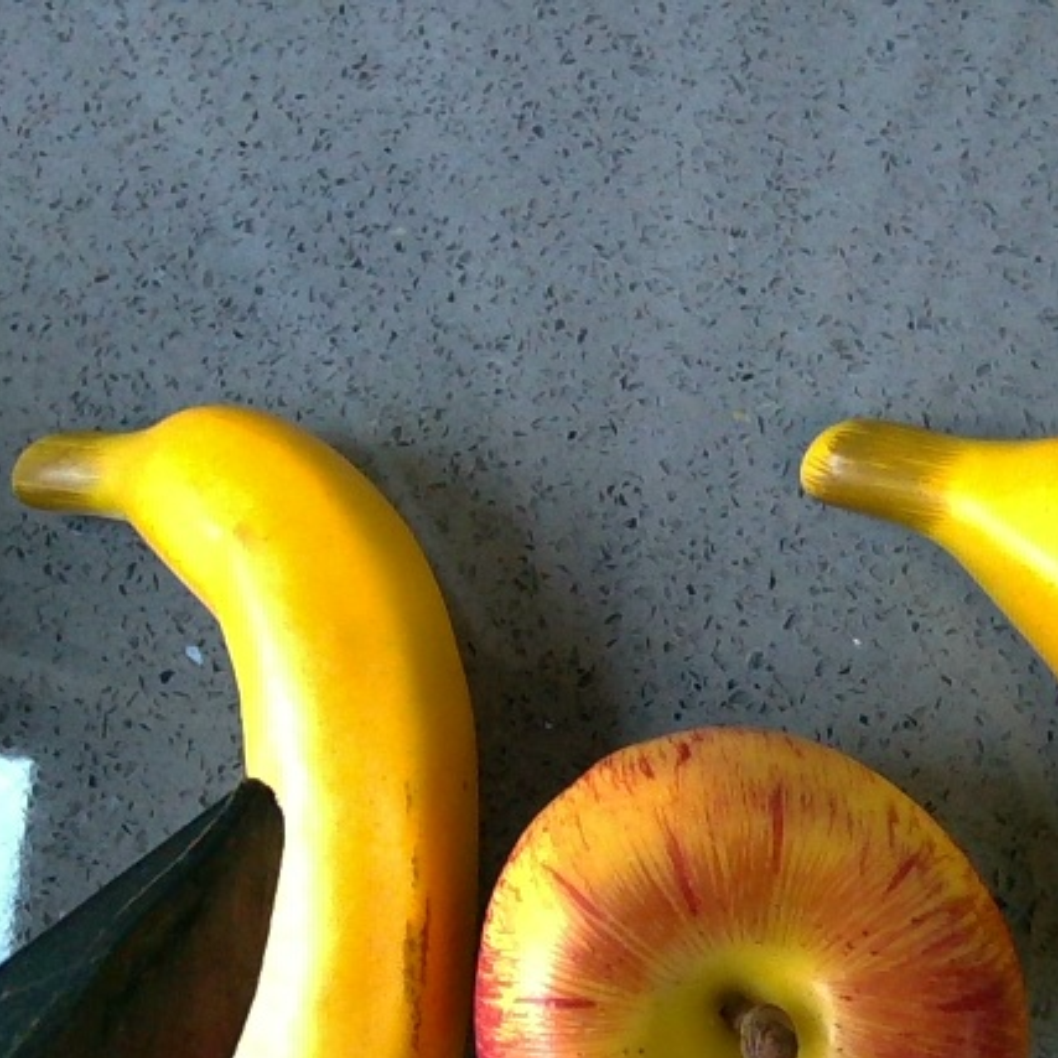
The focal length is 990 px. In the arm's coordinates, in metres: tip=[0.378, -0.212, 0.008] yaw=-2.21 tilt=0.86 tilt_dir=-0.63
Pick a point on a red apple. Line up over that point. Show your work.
Red apple: at (751, 965)
Where the gripper would land: (654, 834)
Offset right in the image ≈ 0.012 m
Offset up in the image ≈ -0.015 m
Image right, in the arm's axes = (cos(yaw), sin(yaw)) = (cos(-2.21), sin(-2.21)) = (-0.597, -0.803)
Image up, in the arm's axes = (-sin(yaw), cos(yaw)) = (0.803, -0.597)
Move = offset right × image right + offset up × image up = 0.012 × (-0.597, -0.803) + (-0.015) × (0.803, -0.597) = (-0.019, -0.001) m
New position = tip + move = (0.378, -0.212) + (-0.019, -0.001) = (0.359, -0.213) m
Length of the move = √((-0.019)² + (-0.001)²) = 0.019 m
Lined up to begin with (within 0.02 m)? 0.019 < 0.02, so yes
